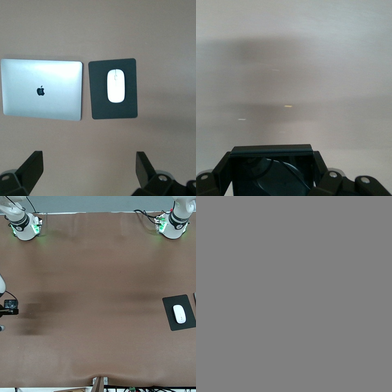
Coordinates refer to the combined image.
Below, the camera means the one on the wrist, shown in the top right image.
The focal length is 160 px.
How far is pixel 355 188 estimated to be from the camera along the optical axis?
0.10 metres

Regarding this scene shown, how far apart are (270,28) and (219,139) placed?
21.2 cm

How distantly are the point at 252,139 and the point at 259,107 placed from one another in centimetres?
6.6

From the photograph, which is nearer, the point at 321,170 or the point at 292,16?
the point at 321,170

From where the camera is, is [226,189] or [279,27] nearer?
[226,189]

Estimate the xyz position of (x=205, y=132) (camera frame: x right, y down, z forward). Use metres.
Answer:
(-0.161, 0.063, 0.277)

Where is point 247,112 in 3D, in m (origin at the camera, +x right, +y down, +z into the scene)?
(-0.079, 0.025, 0.263)

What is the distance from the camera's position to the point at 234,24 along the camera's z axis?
0.21 meters

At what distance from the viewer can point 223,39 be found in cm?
22.2

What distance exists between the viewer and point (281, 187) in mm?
138

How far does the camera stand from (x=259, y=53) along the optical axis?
0.23m

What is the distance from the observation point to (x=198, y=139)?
0.926 ft

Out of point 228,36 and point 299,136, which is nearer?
point 228,36

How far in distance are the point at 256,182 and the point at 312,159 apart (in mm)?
53

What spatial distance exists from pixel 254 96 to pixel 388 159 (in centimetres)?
26.4

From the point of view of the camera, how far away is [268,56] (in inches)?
9.10

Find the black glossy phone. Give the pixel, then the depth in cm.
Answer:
(272, 173), 13.7 cm

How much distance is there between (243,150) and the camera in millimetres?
138
